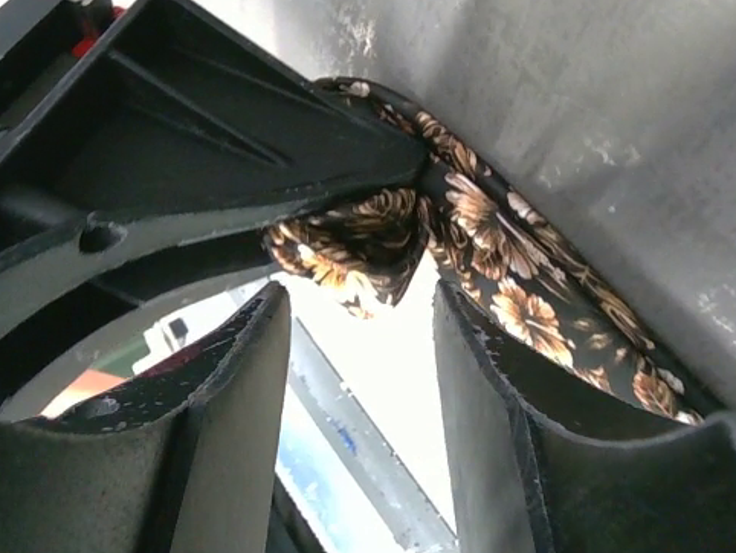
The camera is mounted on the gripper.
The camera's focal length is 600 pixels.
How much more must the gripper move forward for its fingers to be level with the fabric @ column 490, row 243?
0.5 cm more.
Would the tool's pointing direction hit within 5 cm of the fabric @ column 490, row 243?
yes
